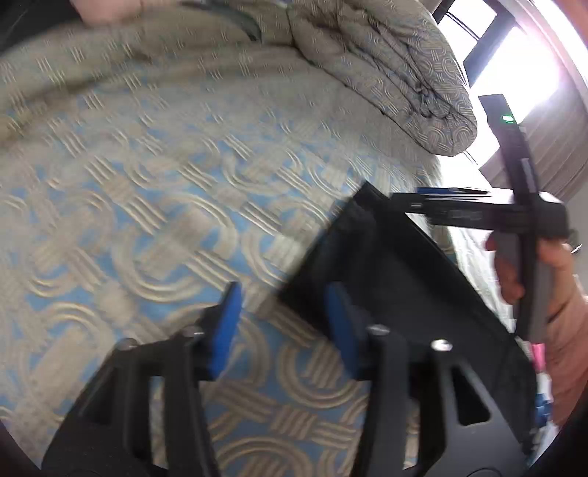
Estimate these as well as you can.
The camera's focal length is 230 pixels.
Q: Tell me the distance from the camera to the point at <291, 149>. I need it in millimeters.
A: 244
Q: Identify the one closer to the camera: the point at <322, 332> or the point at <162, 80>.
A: point at <322, 332>
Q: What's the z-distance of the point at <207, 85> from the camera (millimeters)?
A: 257
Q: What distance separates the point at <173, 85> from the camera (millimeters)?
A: 230
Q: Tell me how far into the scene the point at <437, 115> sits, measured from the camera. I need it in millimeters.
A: 443
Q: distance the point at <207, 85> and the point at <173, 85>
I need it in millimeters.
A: 50
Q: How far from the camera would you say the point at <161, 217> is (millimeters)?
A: 147
